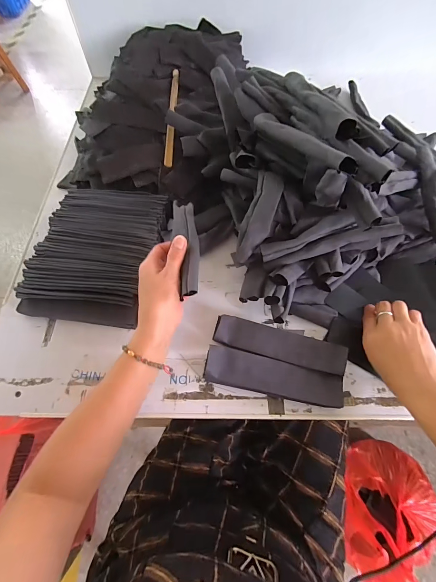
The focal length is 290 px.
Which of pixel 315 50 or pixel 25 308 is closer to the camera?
pixel 25 308

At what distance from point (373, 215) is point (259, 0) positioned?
2.698 ft

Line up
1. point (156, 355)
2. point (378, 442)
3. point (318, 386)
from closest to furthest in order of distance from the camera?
point (156, 355) < point (318, 386) < point (378, 442)

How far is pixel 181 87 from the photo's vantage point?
61.6 cm

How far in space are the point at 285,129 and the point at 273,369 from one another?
0.330 meters

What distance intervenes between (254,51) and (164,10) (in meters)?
0.270

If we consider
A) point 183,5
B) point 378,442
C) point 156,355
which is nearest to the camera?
point 156,355

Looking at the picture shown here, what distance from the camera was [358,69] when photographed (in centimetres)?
81.2

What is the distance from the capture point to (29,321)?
1.483 ft

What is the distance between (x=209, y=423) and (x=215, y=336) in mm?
168

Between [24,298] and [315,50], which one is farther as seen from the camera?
[315,50]

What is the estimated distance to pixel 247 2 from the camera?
782 millimetres

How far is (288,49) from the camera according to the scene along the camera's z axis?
2.727 ft

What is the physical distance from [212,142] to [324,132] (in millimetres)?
210

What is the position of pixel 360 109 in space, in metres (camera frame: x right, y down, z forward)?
(0.344, -0.438, 0.689)

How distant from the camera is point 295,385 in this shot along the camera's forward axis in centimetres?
40.2

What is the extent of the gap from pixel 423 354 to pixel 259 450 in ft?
1.032

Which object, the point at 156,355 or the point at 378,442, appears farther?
the point at 378,442

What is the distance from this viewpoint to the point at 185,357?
43.1cm

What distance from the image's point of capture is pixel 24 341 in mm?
439

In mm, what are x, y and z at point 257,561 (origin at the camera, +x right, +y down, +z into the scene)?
(46, 317, 342)

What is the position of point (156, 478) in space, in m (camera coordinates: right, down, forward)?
(-0.104, 0.316, 0.491)

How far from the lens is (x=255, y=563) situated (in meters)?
0.339
